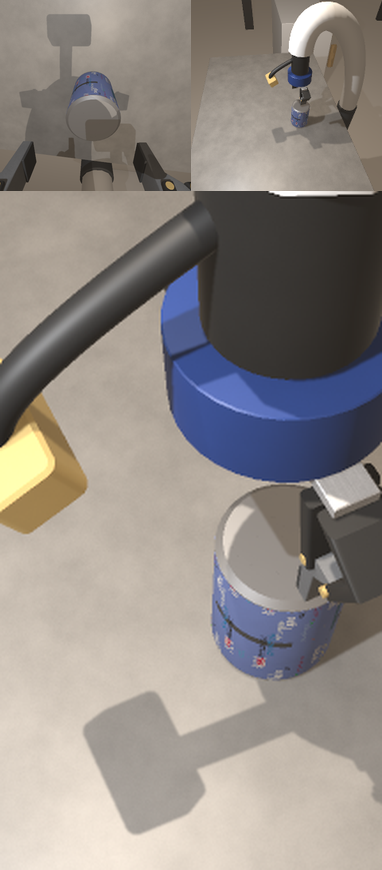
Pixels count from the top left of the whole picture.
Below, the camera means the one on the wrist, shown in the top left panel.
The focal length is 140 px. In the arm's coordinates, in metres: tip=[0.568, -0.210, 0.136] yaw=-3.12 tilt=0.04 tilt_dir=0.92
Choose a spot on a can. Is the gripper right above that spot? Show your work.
Can: at (93, 108)
Where the gripper would land: (87, 109)
Gap right in the image ≈ 0.007 m
Gap up in the image ≈ 0.003 m
Image right, in the arm's axes = (cos(yaw), sin(yaw)) = (cos(-3.12), sin(-3.12)) = (-1.000, -0.022)
Image up, in the arm's axes = (-sin(yaw), cos(yaw)) = (0.022, -1.000)
Move = gap right · image right + gap up · image up = 0.007 · (-1.000, -0.022) + 0.003 · (0.022, -1.000) = (-0.007, -0.003) m
Target = tip + move = (0.568, -0.210) + (-0.007, -0.003) = (0.561, -0.213) m
Distance to move = √((-0.007)² + (-0.003)²) = 0.008 m
Lined up (within 0.02 m)? 0.008 < 0.02, so yes
